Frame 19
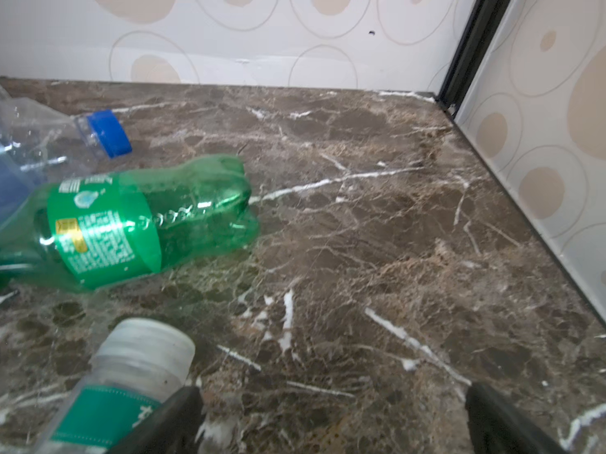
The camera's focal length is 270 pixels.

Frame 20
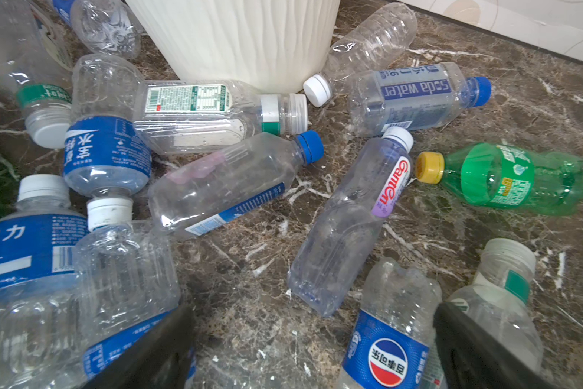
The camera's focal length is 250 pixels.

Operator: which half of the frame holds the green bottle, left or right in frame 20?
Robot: right
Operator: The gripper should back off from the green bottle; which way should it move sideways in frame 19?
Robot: right
